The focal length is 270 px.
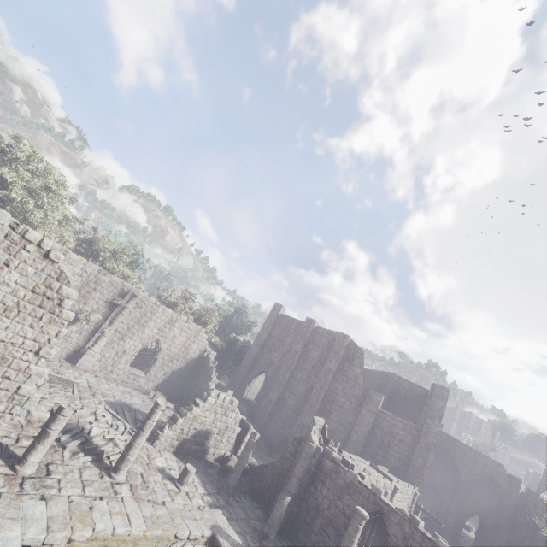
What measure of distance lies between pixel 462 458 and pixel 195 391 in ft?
94.9

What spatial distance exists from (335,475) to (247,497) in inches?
219

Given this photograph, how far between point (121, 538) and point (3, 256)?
35.6 ft

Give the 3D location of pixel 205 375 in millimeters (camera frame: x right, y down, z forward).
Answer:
(-6444, 9686, 25938)

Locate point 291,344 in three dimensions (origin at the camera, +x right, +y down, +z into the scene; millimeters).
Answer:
(2173, 8339, 32344)

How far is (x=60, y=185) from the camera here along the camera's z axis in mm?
22172

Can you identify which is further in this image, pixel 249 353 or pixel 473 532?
pixel 473 532

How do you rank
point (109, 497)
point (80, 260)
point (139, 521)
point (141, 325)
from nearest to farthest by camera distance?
point (139, 521)
point (109, 497)
point (80, 260)
point (141, 325)

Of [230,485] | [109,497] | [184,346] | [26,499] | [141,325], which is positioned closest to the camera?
[26,499]

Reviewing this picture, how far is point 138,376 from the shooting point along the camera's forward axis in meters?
23.8

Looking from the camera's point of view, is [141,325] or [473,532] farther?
[473,532]

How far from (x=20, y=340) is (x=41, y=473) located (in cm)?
504

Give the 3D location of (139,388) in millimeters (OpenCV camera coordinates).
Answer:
(-11531, 9910, 23578)

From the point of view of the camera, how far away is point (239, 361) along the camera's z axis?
36562 millimetres

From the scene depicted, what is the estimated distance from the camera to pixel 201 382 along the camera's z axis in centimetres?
2573

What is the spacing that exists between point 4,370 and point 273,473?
15134mm

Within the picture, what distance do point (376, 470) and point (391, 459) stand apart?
18.4 ft

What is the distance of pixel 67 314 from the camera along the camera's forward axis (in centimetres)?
1195

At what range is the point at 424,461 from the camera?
883 inches

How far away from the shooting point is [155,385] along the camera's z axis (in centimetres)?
2483

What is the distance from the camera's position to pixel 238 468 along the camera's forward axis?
15891mm

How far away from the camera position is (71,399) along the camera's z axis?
51.1 ft

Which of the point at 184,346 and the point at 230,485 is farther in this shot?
the point at 184,346
